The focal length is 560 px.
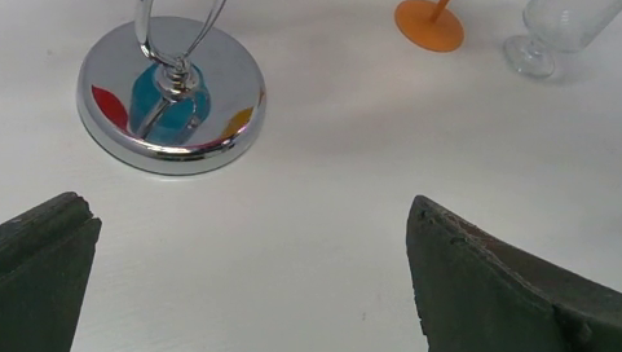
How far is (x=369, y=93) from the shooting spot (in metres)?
0.504

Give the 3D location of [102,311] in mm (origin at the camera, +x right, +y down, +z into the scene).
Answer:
(-130, 84, 344)

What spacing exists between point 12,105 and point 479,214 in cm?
37.4

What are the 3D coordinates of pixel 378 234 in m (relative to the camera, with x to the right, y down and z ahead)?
(0.049, 0.044, 0.431)

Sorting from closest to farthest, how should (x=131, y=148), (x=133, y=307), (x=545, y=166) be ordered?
(x=133, y=307) < (x=131, y=148) < (x=545, y=166)

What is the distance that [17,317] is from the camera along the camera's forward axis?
0.335 feet

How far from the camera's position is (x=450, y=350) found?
0.379ft

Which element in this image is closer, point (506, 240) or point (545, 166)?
point (506, 240)

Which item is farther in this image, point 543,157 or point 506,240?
point 543,157

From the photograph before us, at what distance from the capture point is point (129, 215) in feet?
1.250

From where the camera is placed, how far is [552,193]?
504 millimetres

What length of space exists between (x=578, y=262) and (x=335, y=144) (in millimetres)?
216

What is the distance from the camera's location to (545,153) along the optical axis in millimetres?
527

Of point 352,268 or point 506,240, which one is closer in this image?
point 352,268

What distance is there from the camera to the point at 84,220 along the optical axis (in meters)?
0.137

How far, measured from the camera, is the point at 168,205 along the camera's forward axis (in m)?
0.393

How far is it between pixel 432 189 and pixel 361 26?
18.3 centimetres

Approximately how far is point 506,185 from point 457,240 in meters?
0.405

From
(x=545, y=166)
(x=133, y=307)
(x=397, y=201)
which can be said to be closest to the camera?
(x=133, y=307)

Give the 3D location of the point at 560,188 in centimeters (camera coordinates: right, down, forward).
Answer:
(21.7, 1.0, 51.0)

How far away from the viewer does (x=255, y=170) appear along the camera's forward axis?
0.429 m

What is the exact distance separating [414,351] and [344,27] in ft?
0.995

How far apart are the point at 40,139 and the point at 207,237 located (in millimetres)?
141
